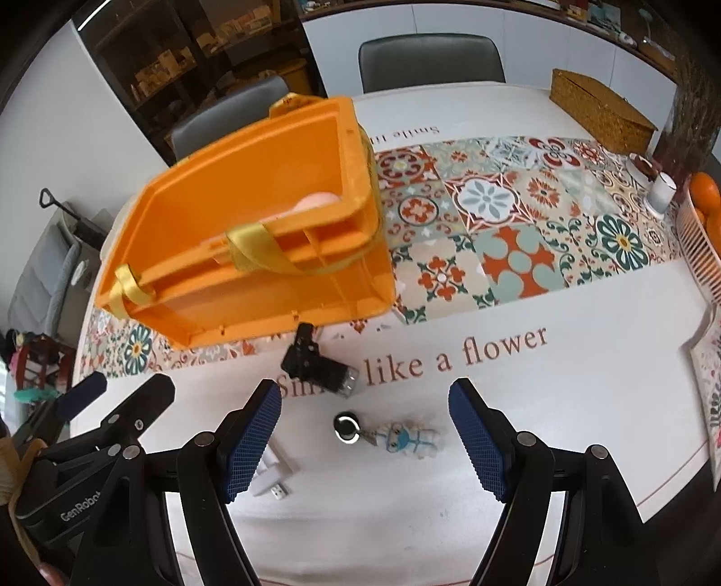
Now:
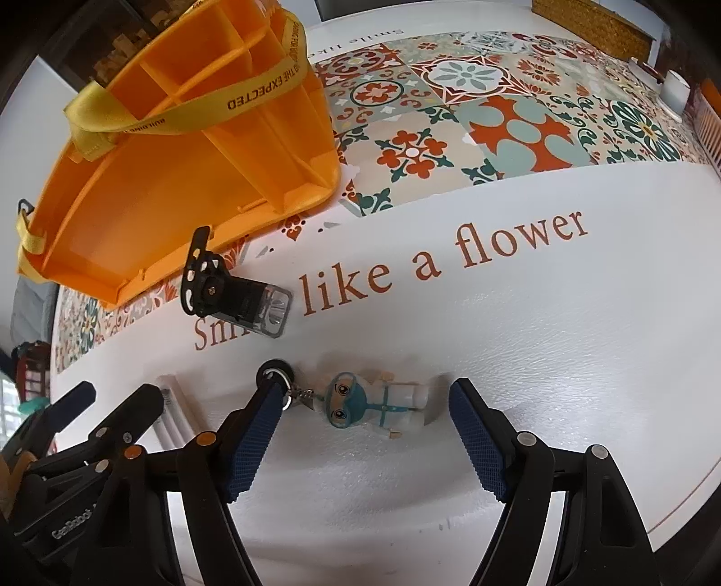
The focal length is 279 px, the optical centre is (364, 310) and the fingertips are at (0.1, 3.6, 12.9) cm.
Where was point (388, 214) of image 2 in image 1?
[423, 326]
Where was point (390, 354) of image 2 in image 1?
[418, 412]
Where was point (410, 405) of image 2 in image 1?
[430, 441]
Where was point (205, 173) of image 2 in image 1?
[304, 282]
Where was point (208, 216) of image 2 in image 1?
[294, 304]
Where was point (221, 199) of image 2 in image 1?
[308, 297]
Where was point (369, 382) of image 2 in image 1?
[408, 428]
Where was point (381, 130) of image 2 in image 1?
[421, 253]
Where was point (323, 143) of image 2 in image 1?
[385, 268]
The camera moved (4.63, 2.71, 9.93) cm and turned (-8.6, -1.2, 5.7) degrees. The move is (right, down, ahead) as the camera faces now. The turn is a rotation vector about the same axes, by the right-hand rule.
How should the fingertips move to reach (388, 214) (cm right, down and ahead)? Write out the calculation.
In image 1: (423, 326)
Lens distortion: small
With the camera's turn undone = (423, 326) rotated by (8.6, 1.2, -5.7) degrees = (429, 278)
Disparity in y = 278 − 214 = 64 px
Pixels from centre = 278 − 310 = -32 px
Depth = (focal length × move down − pixels from centre × move ahead) ÷ disparity = (279 × 2.71 − (-32) × 9.93) ÷ 64 = (756.09 − (-317.76)) ÷ 64 = 1073.85 ÷ 64 = 16.8 cm
Right of the camera ≈ 1.5 cm
Down from the camera ≈ -6.0 cm
From the fingertips = (right, down, depth) − fingertips = (1.5, -6.0, 16.8) − (0.1, 3.6, 12.9) = (1.4, -9.6, 3.9) cm
Would the fingertips close on that exact spot? no
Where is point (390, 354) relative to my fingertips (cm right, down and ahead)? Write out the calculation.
In image 1: (418, 412)
Lens distortion: too large to triangulate
Depth ≈ 13.9 cm
Right of the camera = (x − centre x) × depth ÷ focal length = (390 − 364) × 13.9 ÷ 279 = 1.3 cm
Down from the camera = (y − centre y) × depth ÷ focal length = (354 − 310) × 13.9 ÷ 279 = 2.2 cm
From the fingertips = (right, down, depth) − fingertips = (1.3, 2.2, 13.9) − (0.1, 3.6, 12.9) = (1.2, -1.4, 1.0) cm
Would the fingertips close on that exact spot? maybe
